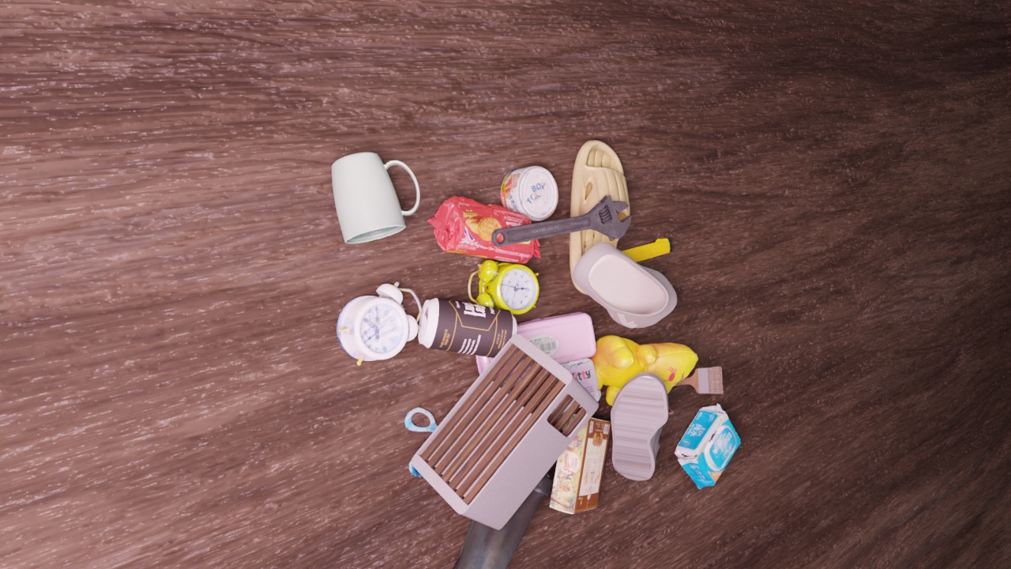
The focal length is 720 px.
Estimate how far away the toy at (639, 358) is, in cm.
123.9
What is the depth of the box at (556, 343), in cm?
112.5
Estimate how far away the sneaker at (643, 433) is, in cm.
121.5
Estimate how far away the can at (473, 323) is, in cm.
102.8
